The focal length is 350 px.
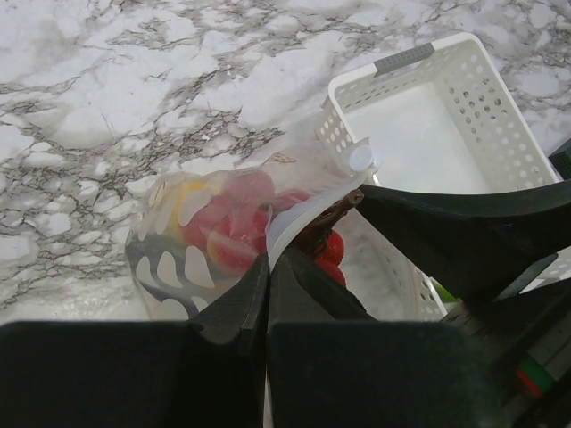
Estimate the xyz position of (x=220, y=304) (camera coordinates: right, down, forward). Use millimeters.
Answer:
(-18, 22, 91)

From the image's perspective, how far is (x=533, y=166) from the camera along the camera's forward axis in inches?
15.75

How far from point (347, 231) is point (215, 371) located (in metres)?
0.371

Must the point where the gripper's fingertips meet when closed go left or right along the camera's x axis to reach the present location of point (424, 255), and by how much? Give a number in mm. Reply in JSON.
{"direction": "right", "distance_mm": 73}

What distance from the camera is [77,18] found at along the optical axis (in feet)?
1.262

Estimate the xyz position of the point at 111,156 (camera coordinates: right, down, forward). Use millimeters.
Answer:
(-187, -65, 365)

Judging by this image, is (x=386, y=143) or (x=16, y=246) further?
(x=386, y=143)

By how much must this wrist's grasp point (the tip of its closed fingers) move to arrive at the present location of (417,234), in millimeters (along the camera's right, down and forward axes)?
(67, -11, 14)

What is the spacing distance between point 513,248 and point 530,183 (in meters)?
0.362

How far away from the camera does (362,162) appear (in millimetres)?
188

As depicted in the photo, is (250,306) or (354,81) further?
(354,81)

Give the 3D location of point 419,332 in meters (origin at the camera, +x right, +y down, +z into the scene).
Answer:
(0.012, 0.011, 0.033)

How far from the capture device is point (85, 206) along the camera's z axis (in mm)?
351

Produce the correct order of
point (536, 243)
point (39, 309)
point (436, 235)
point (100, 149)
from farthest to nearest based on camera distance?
point (100, 149) > point (39, 309) > point (436, 235) > point (536, 243)

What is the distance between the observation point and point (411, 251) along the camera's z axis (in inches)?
6.96

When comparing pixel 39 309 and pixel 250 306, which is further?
pixel 39 309

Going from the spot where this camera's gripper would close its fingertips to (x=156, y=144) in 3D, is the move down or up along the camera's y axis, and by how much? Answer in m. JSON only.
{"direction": "up", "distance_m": 0.099}

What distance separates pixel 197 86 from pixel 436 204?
0.338m

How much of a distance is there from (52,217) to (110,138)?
98 mm

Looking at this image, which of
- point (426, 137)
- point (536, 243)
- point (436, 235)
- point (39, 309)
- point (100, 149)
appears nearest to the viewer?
point (536, 243)

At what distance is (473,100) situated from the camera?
43.1 centimetres

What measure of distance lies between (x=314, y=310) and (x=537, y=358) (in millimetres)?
53

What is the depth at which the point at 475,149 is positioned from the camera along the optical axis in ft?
1.497

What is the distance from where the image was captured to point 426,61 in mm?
400

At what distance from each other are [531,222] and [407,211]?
0.175 feet

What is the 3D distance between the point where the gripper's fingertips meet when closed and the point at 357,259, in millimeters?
273

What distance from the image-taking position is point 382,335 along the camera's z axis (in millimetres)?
32
